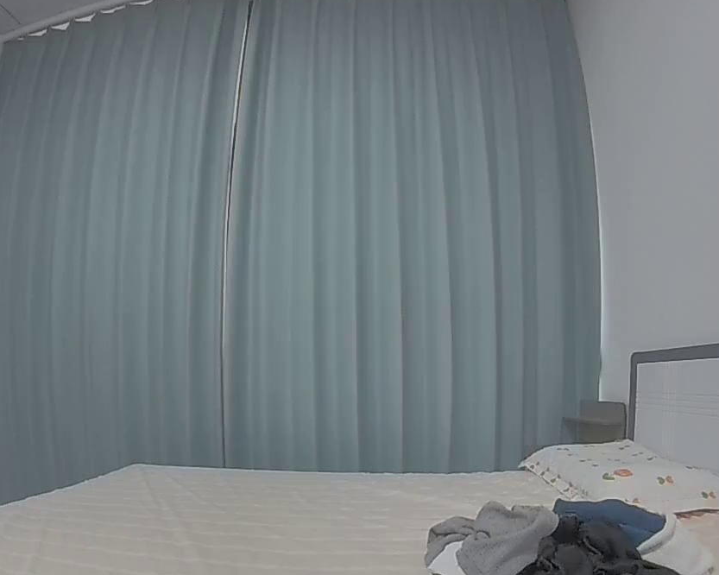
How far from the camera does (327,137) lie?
2.12 metres

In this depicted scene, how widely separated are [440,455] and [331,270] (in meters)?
0.93

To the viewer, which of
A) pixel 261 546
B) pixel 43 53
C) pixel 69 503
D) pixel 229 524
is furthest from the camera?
pixel 43 53

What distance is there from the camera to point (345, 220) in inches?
79.98

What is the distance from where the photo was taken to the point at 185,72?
224.0 cm

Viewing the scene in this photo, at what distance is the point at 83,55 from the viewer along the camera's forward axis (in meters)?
2.32

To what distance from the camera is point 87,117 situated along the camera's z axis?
7.278 feet

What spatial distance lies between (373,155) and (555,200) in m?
0.86

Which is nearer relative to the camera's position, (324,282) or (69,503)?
(69,503)

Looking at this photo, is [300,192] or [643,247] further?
[300,192]

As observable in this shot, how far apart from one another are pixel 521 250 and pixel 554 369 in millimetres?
559

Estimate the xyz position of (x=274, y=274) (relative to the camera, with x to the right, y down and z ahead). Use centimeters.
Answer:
(-37.5, -6.5, 199.2)

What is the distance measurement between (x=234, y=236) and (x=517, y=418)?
4.961 ft

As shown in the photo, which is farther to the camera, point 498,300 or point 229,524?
point 498,300

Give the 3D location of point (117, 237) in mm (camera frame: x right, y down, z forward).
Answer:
(-1154, -284, 2061)

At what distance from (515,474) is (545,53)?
6.871 feet

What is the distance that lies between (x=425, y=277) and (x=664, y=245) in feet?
3.17

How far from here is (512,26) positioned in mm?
2251

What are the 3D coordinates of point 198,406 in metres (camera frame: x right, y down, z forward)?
(-0.720, 0.501, 1.876)

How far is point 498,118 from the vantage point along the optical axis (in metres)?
2.13

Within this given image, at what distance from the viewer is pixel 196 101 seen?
2195 millimetres

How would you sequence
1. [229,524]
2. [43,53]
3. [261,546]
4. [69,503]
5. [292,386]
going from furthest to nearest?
[43,53] → [292,386] → [69,503] → [229,524] → [261,546]

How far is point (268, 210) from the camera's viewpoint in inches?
80.89
